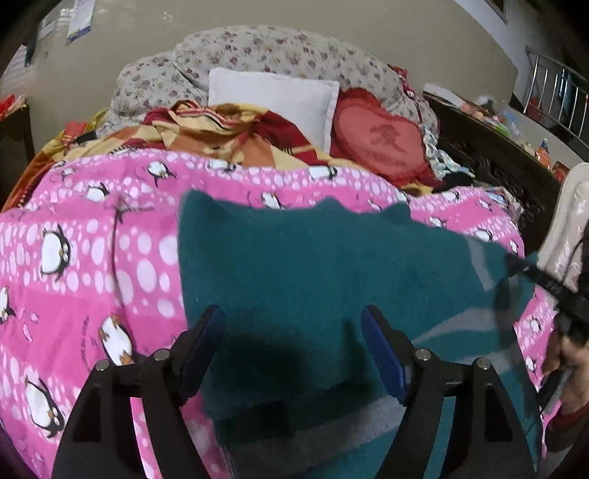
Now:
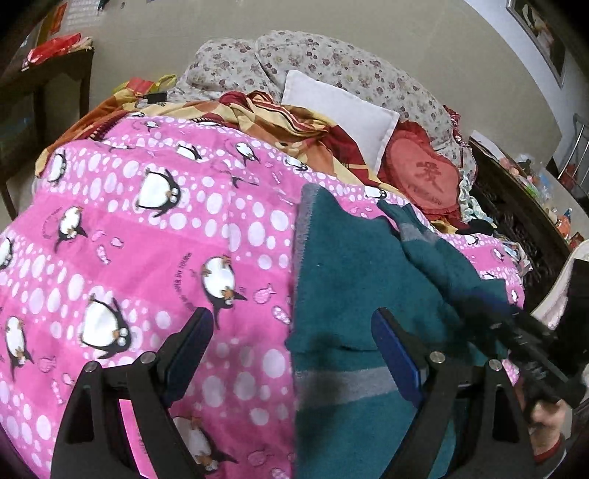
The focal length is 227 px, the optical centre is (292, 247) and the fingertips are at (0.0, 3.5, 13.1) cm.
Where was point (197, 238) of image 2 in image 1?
[91, 298]
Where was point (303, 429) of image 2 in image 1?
out of view
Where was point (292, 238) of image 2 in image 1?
[179, 270]
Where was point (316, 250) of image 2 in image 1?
[193, 279]
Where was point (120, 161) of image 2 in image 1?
[24, 229]
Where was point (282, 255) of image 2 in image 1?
[179, 294]
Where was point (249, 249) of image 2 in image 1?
[145, 296]
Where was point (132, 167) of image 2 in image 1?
[33, 231]
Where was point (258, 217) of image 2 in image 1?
[145, 253]
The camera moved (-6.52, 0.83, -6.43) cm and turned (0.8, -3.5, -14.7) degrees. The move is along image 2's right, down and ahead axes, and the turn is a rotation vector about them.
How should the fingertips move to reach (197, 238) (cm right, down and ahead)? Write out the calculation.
Match in image 1: (91, 298)
Lens distortion: too large to triangulate
Estimated depth ≈ 19.0 cm
Right of the camera ≈ -8.5 cm
Down from the camera ≈ -0.8 cm
Offset = (right, down, depth) − fingertips = (-8.5, -0.8, 19.0) − (0.0, 3.5, 13.1) = (-8.5, -4.3, 5.9) cm
Between the fingers? no
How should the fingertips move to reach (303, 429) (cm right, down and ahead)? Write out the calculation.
Match in image 1: out of view, so can't triangulate
Estimated depth ≈ 12.3 cm
Right of the camera ≈ 0.7 cm
Down from the camera ≈ 12.9 cm
Offset = (right, down, depth) − fingertips = (0.7, 12.9, 12.3) − (0.0, 3.5, 13.1) = (0.7, 9.4, -0.8) cm
Between the fingers? no
